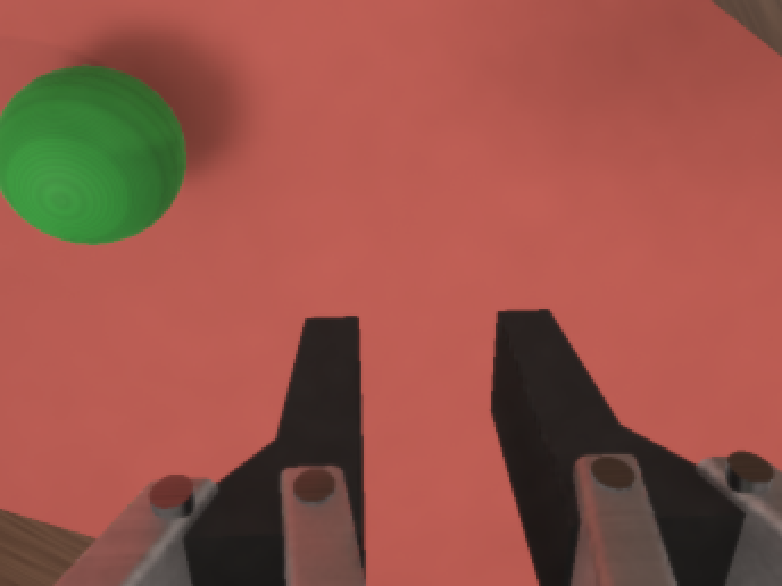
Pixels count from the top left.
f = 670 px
(1) gripper-frame offset to point (569, 160)? Reply in plain English.
Solution: Getting the fingertips onto point (569, 160) requires moving 5.0 cm right, 0.3 cm up and 8.7 cm forward.
(2) Say the depth of the ball at (89, 155). Reply in plain English.
Solution: Looking through the camera, the ball at (89, 155) is about 14.0 cm away.
(3) I'd like to know the vertical offset, gripper frame, from my fingers' line to the ball at (89, 155). Reply in plain English.
Solution: The vertical component of the ball at (89, 155)'s offset from the gripper axis, in the wrist image, is 2.1 cm up.
(4) Does the ball at (89, 155) lie on the left-hand or right-hand side of the gripper? Reply in plain English.
Solution: The side of the gripper that the ball at (89, 155) is on is the left.
